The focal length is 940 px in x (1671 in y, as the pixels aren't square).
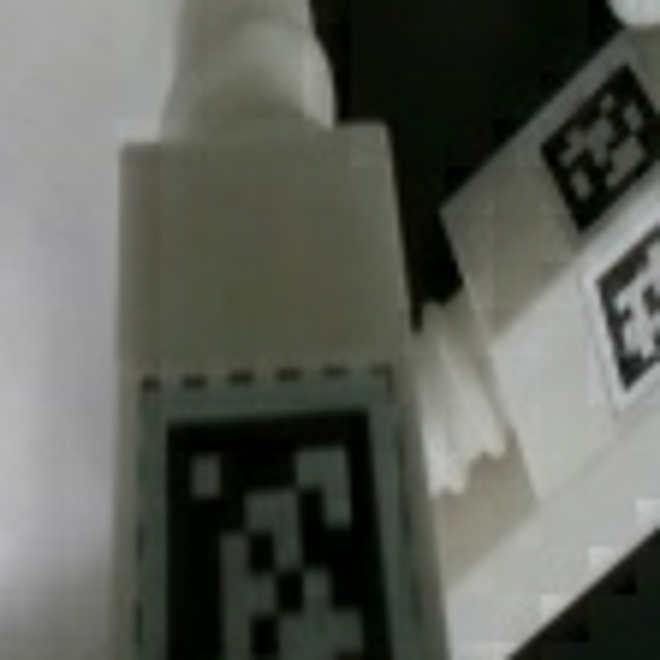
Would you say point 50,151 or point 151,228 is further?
point 50,151

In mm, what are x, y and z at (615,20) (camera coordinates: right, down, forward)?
(61, -38, 213)

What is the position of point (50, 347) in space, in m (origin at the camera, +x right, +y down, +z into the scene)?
(-0.062, 0.002, 0.204)

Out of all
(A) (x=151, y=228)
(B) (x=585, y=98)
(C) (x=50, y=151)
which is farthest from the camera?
(B) (x=585, y=98)

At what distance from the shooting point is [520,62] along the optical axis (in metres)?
0.21

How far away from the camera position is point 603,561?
0.724 ft

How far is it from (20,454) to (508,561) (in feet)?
0.36

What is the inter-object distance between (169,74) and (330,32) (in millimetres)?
34

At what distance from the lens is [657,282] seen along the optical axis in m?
0.20

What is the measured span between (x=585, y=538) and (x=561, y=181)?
46 millimetres

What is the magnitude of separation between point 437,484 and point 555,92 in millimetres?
55

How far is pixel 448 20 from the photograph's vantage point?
0.20m

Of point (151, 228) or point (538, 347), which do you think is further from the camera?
point (538, 347)

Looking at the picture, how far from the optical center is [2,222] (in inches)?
7.52

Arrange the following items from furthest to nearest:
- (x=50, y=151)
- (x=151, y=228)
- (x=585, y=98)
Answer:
(x=585, y=98) > (x=50, y=151) > (x=151, y=228)

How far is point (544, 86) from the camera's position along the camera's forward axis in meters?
0.21

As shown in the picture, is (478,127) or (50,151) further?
(478,127)

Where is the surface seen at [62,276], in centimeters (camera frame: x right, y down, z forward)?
(-5.8, -0.6, 19.8)

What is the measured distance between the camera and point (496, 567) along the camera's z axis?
0.704ft

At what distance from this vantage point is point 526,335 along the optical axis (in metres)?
0.20

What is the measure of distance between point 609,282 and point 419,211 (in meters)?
0.04

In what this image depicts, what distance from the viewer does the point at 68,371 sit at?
0.678 ft
